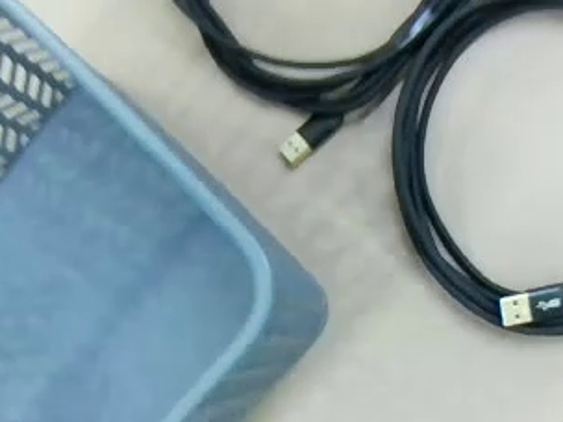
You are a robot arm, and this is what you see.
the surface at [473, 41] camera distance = 31.7 centimetres.
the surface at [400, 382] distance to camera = 30.3 centimetres.
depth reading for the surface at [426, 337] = 30.3 centimetres.
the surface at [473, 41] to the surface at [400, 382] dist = 16.9 centimetres.
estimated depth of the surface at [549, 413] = 28.0 centimetres.
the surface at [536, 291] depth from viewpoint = 27.3 centimetres.
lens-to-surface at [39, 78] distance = 35.2 centimetres.
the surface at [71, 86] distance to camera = 37.3 centimetres.
